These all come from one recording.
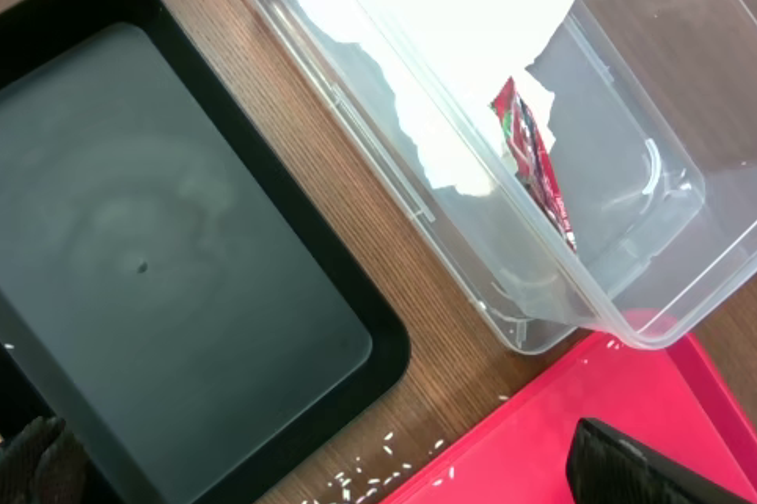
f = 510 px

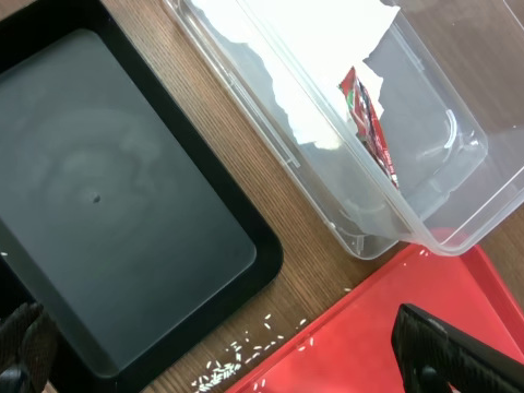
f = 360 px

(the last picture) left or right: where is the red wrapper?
right
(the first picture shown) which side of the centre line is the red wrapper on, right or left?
right
